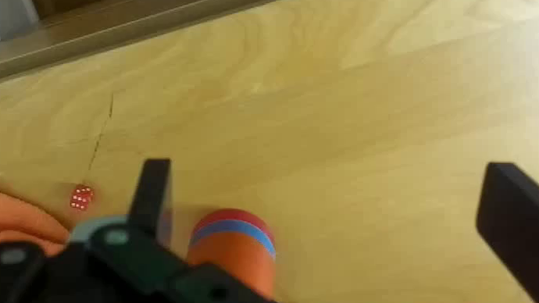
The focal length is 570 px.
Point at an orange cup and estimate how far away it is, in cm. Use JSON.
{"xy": [232, 242], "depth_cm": 44.8}
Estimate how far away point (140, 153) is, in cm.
48.5
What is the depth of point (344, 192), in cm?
48.0
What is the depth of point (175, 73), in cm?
45.7
